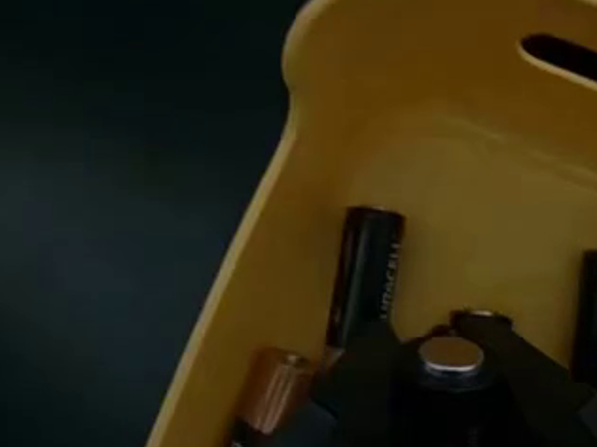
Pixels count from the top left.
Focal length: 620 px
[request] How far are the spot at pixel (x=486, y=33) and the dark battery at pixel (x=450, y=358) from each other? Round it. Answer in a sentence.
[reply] Measured point to point, the spot at pixel (x=486, y=33) and the dark battery at pixel (x=450, y=358) are 2 in apart.
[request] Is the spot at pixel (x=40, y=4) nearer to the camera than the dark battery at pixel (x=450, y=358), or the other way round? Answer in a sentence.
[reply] Checking the dark battery at pixel (x=450, y=358) against the spot at pixel (x=40, y=4), the one with less depth is the dark battery at pixel (x=450, y=358).
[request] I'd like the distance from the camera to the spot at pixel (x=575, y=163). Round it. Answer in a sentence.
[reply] The distance between the camera and the spot at pixel (x=575, y=163) comes out to 5 in.
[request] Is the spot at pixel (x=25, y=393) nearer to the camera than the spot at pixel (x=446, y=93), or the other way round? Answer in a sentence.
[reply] The spot at pixel (x=446, y=93) and the spot at pixel (x=25, y=393) differ in depth, and the closer of them is the spot at pixel (x=446, y=93).
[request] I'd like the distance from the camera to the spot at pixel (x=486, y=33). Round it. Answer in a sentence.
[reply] Along the camera's viewing axis, the spot at pixel (x=486, y=33) is 4 in out.
